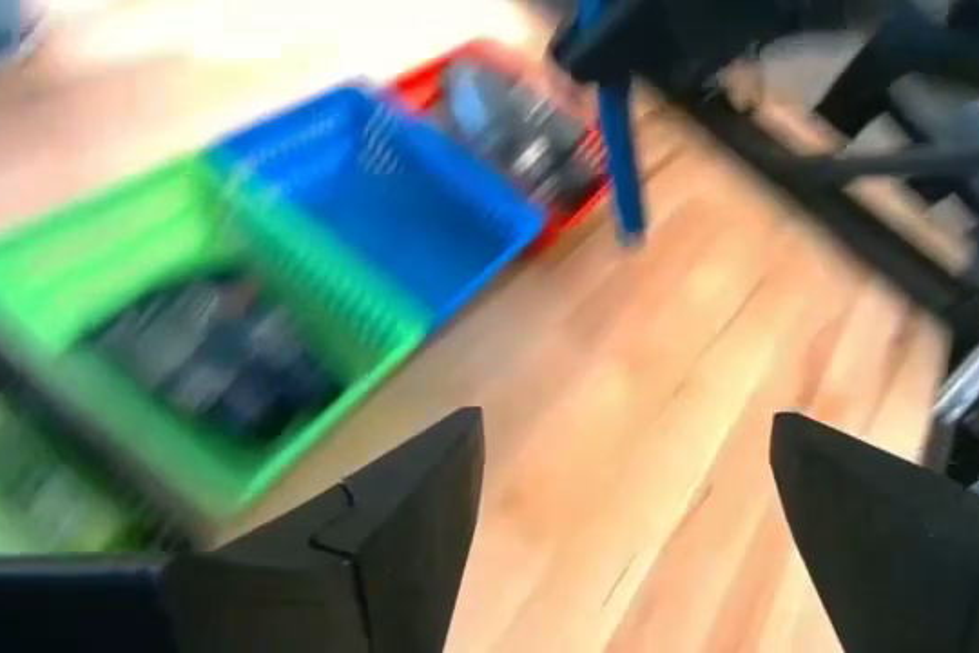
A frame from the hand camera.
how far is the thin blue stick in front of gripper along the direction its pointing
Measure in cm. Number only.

9.9

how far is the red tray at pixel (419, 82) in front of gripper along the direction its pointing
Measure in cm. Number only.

33.8

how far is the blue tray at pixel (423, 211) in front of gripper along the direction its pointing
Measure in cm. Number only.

29.1

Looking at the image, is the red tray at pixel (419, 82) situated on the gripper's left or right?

left

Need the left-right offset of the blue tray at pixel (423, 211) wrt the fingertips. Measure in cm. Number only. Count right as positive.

-11.1

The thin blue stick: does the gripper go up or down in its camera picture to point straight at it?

up

